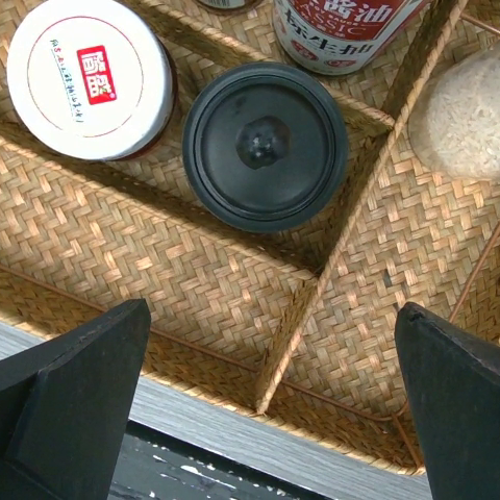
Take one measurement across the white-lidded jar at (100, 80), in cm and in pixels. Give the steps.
Physical size ≈ 6.3 cm
Endpoints: (7, 80), (174, 80)
Apparent size = 174 - 7 = 167 px
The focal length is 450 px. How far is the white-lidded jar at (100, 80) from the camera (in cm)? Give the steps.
Distance = focal length × physical size / apparent size = 450 × 6.3 / 167 = 17.0 cm
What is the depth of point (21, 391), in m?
0.08
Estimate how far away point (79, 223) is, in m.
0.28
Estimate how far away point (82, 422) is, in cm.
10.1
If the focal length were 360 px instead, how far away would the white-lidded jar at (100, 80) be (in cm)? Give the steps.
Distance = focal length × physical size / apparent size = 360 × 6.3 / 167 = 13.6 cm
